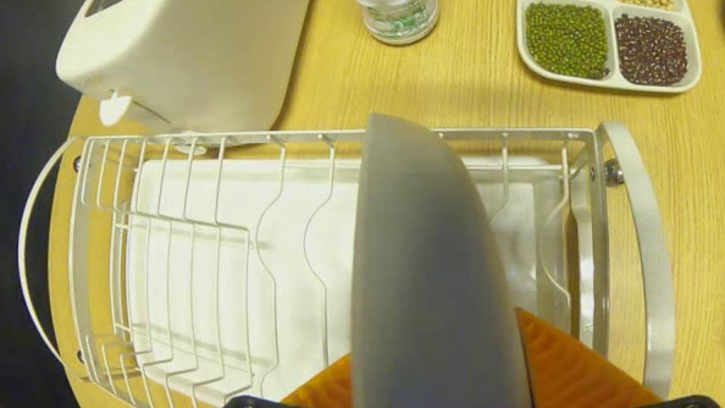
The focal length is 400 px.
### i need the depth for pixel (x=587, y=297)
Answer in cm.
23 cm

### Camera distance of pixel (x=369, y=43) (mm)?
319 mm

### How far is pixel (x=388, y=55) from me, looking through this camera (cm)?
31 cm

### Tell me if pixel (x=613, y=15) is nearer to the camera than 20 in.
yes

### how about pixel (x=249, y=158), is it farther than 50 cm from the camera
no

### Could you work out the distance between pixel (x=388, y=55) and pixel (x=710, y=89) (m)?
0.28 m

